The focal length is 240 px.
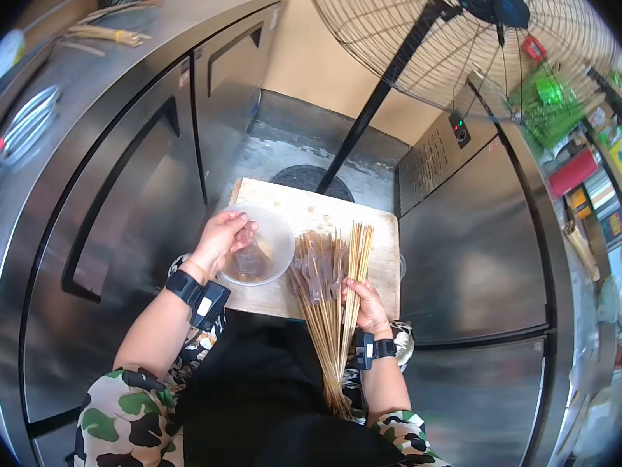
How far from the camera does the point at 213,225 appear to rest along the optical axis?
37.2 centimetres

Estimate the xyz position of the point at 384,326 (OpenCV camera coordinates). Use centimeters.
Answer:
(14.5, 18.2, 42.7)

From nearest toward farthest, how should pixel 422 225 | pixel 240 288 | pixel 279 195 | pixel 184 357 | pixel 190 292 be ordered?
pixel 190 292
pixel 184 357
pixel 240 288
pixel 279 195
pixel 422 225

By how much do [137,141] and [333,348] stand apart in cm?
48.7

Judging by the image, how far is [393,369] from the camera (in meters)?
0.375

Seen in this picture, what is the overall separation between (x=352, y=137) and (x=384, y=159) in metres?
0.689

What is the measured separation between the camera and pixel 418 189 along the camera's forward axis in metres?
1.008

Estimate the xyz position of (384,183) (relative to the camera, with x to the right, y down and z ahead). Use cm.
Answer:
(43.3, -29.2, 134.0)

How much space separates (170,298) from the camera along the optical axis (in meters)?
0.273

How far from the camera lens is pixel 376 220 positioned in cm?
69.5

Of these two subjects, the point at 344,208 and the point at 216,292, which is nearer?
the point at 216,292

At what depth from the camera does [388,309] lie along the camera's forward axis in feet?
1.957

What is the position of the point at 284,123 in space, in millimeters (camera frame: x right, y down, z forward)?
(-136, -571, 1144)

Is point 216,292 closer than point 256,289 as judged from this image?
Yes

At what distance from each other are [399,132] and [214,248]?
1.086 m

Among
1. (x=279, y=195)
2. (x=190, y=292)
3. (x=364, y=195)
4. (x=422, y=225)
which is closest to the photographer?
(x=190, y=292)

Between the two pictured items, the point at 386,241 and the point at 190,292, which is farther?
the point at 386,241

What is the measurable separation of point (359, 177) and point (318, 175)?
0.292 meters

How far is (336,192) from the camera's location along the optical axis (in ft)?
3.697

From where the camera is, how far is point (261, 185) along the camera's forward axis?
62.1 cm

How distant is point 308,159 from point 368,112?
0.664 metres

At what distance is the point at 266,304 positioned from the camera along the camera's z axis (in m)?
0.515

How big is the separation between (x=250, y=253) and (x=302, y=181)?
0.619 m
